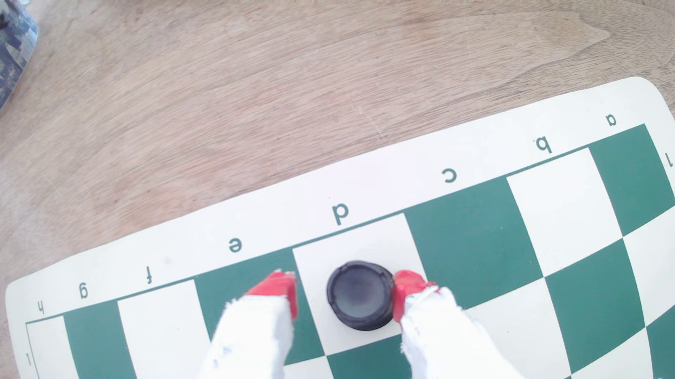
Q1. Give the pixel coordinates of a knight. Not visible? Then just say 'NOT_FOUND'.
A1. NOT_FOUND

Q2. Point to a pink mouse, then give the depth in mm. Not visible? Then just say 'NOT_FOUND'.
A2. NOT_FOUND

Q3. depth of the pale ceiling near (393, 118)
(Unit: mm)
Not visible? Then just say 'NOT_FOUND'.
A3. NOT_FOUND

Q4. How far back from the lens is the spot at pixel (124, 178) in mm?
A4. 154 millimetres

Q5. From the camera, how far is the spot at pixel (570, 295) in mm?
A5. 126 millimetres

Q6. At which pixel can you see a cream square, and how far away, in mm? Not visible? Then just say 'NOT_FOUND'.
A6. (365, 244), 138 millimetres

